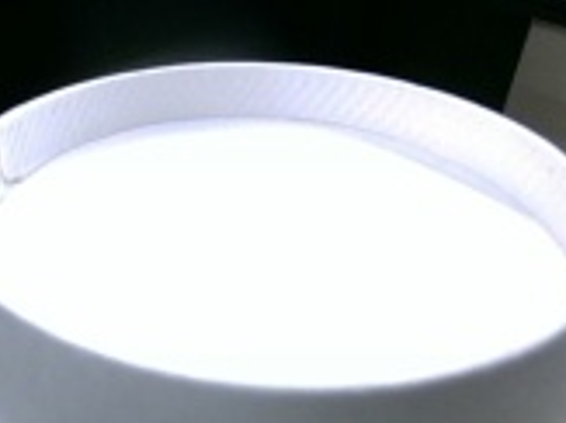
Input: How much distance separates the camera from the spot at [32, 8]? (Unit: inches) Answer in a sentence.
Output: The spot at [32, 8] has a depth from the camera of 41.7 in.
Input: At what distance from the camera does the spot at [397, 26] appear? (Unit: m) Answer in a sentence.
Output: The depth of the spot at [397, 26] is 1.309 m.
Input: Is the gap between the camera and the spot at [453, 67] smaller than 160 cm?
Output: Yes
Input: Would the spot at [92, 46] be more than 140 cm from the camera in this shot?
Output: No
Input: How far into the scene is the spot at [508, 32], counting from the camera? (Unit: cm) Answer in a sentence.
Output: In this image, the depth of the spot at [508, 32] is roughly 123.6 cm.
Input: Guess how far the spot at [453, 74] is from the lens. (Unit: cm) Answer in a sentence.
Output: The distance from the camera to the spot at [453, 74] is 128.0 cm.
